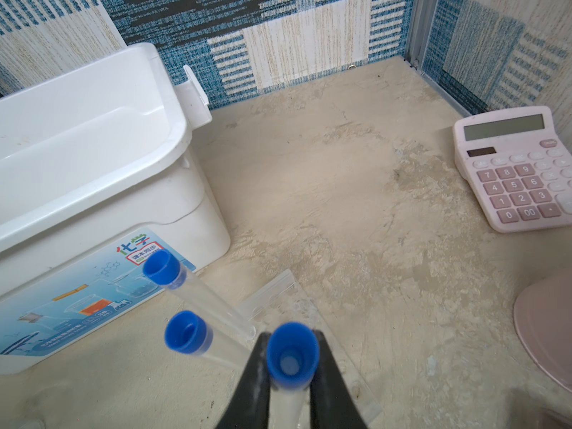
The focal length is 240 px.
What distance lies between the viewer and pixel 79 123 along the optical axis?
31.4cm

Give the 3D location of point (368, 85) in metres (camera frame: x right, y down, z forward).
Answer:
(0.161, -0.234, 0.463)

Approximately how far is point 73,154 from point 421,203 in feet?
1.525

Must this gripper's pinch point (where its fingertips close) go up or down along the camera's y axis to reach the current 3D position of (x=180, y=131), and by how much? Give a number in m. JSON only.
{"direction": "up", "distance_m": 0.106}

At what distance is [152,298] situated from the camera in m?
0.302

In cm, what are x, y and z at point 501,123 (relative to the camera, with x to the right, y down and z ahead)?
(27.6, -10.9, 30.2)

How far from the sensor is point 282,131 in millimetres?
434

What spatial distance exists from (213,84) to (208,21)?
104 millimetres

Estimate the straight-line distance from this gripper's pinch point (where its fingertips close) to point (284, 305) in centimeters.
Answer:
17.9

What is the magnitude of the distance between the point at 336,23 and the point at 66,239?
0.543m

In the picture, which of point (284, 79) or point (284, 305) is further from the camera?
point (284, 79)

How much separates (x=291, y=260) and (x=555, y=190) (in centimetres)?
30.8

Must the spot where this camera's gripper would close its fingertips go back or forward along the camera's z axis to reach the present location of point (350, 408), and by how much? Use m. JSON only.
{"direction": "back", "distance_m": 0.037}

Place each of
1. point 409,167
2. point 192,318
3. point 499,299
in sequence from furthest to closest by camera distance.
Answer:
point 409,167, point 499,299, point 192,318

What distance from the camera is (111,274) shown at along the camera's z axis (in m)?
0.231

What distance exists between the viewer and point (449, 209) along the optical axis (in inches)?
11.61

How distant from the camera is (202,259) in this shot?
0.944 ft

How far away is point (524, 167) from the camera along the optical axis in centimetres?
28.0

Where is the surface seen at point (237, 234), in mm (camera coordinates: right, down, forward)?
(-65, 26, 330)

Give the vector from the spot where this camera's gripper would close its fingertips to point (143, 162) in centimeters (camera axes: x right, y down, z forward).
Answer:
(-9.6, -8.2, 6.9)

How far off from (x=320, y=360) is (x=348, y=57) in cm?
59.2

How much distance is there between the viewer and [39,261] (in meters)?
0.184

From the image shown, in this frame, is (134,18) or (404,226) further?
(134,18)

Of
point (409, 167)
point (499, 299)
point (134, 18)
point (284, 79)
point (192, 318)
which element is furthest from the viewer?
point (284, 79)

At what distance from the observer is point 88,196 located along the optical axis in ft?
0.515

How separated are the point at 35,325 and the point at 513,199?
0.502 m

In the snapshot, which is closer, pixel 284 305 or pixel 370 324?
pixel 370 324
